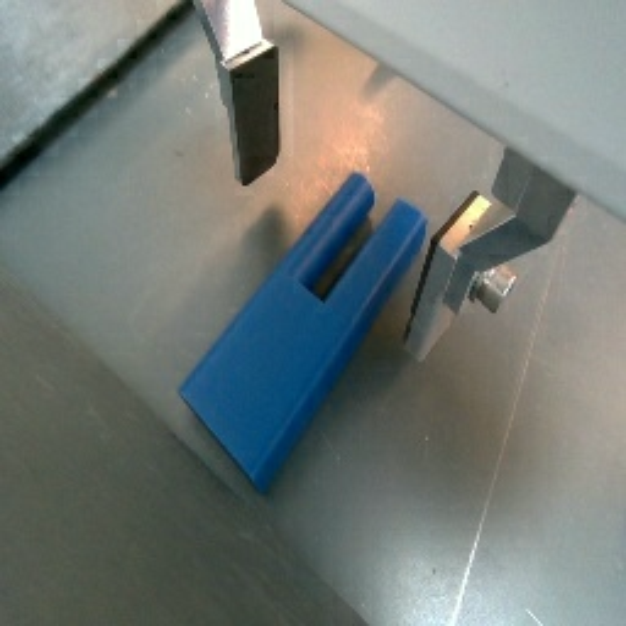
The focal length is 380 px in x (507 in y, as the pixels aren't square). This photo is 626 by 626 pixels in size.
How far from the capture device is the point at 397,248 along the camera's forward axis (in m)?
0.145

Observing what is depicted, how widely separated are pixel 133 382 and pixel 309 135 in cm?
12.6

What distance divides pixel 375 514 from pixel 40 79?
0.237m

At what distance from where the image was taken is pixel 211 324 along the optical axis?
15.6cm

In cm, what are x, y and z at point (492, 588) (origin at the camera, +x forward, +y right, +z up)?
(11.0, 5.4, -5.9)

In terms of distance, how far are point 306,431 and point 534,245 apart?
0.081m

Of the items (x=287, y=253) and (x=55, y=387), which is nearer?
(x=55, y=387)

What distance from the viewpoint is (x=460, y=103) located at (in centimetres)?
6.8

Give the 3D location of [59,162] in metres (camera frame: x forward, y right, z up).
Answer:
(0.207, -0.134, 0.063)

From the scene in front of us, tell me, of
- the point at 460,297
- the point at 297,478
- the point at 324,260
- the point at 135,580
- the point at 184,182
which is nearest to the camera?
the point at 135,580

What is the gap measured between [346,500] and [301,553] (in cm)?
1.9

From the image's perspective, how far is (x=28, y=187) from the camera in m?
0.200

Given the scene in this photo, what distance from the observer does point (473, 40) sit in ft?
0.205

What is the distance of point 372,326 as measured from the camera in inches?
5.89

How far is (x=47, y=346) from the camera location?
135 millimetres

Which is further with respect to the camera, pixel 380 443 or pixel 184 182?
pixel 184 182

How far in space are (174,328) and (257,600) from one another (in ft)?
0.294

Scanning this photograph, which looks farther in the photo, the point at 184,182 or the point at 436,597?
the point at 184,182

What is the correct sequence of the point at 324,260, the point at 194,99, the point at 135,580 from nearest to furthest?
the point at 135,580 → the point at 324,260 → the point at 194,99

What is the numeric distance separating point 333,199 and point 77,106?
16.7 centimetres

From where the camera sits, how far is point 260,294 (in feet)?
0.465

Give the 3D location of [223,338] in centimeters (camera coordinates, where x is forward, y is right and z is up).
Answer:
(13.6, -2.9, -0.6)

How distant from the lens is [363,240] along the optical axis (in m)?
0.167
